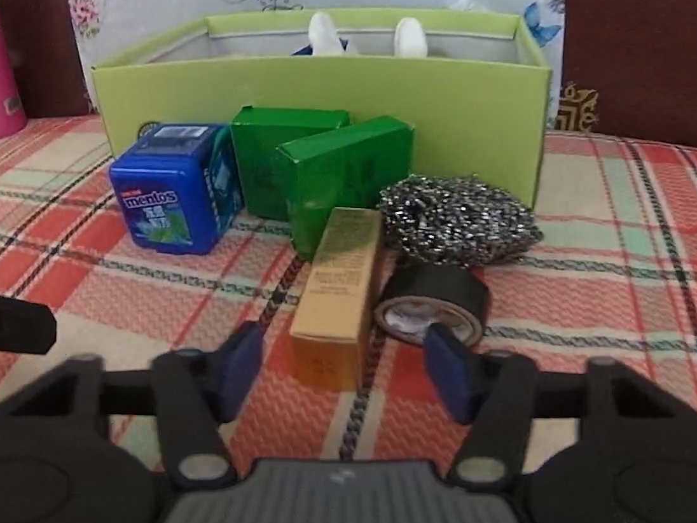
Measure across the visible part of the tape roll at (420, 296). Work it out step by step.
Real size ≈ 4.3 cm
Edges: (379, 300), (488, 311)
Apparent size = √((488 - 379)² + (311 - 300)²) = 110 px
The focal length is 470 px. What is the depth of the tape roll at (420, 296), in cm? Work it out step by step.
Depth = focal length · real size / apparent size = 470 · 4.3 / 110 = 18.4 cm
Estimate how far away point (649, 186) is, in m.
0.27
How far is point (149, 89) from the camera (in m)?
0.27
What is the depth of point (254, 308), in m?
0.21
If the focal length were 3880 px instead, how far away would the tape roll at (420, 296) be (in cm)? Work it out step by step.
Depth = focal length · real size / apparent size = 3880 · 4.3 / 110 = 151.7 cm
